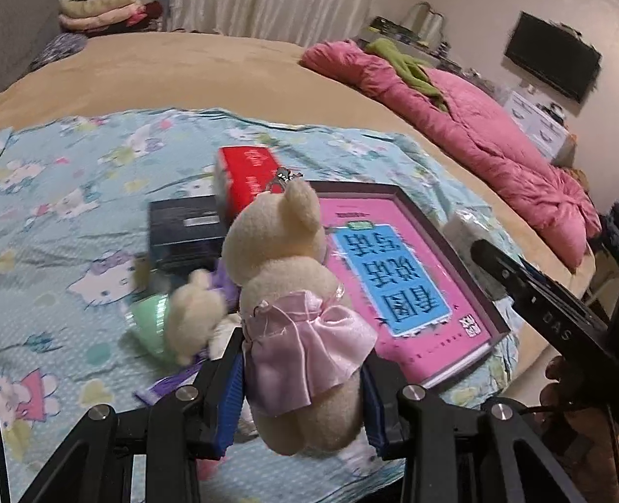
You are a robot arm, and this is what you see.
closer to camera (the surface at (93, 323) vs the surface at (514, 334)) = surface at (93, 323)
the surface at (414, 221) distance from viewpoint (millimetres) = 469
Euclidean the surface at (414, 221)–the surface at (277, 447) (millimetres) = 434
